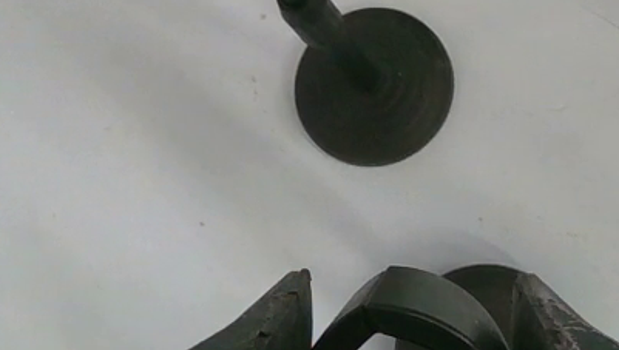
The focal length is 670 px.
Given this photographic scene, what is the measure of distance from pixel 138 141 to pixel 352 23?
0.183m

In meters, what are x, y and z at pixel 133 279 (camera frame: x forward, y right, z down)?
(0.500, -0.123, 0.076)

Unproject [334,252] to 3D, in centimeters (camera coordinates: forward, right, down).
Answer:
(45.1, 1.8, 5.2)

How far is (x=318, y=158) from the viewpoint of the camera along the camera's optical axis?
0.467 metres

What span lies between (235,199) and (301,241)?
58 mm

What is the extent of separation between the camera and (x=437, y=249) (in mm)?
428

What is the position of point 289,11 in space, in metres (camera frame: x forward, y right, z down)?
(0.326, -0.008, -0.078)

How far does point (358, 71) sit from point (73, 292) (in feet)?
0.880

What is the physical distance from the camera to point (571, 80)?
0.416m

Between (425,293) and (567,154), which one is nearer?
(425,293)

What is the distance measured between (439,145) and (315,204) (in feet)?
0.308

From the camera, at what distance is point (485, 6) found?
0.445 metres

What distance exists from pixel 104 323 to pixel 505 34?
348 millimetres

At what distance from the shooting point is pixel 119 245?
0.508 meters

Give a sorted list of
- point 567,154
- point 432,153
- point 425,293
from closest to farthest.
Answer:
1. point 425,293
2. point 567,154
3. point 432,153

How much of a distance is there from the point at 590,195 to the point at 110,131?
1.150 ft

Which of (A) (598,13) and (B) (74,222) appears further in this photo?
(B) (74,222)

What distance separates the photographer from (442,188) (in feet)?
1.423

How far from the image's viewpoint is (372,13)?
1.505ft

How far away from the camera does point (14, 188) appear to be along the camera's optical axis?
549mm

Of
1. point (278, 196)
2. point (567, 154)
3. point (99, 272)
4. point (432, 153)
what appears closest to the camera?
point (567, 154)

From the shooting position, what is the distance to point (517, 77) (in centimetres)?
42.9
